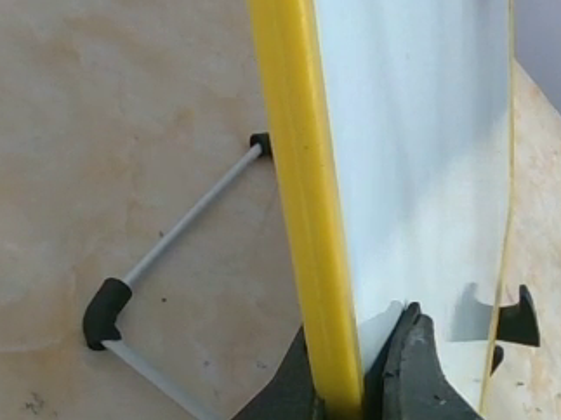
**Depth to the spot at pixel (44, 183), please. Use a full sentence.**
From the viewpoint of this photo, the spot at pixel (44, 183) is 281 millimeters away.

**What's the depth to the spot at pixel (384, 75)? Use a full sentence.**
The distance from the camera to the spot at pixel (384, 75) is 123 millimeters.

**how far the spot at pixel (553, 203) from the spot at pixel (44, 183)
Use a full sentence.**
Measured in 3D, the distance from the spot at pixel (553, 203) to the spot at pixel (44, 183) is 399 millimeters.

**How far is the spot at pixel (290, 92) from where the picture was taken? Use a full sentence.**
The camera sees the spot at pixel (290, 92) at a depth of 89 millimeters.

**Find the distance between the spot at pixel (395, 311) and the camera. Use a full sentence.**
From where the picture was taken, the spot at pixel (395, 311) is about 128 millimeters away.

**depth from camera for the spot at pixel (553, 203)
Use a full sentence.**
The depth at the spot at pixel (553, 203) is 553 millimeters.

**distance from camera to the spot at pixel (422, 249)? Use a full sentence.**
From the viewpoint of this photo, the spot at pixel (422, 249) is 156 millimeters away.

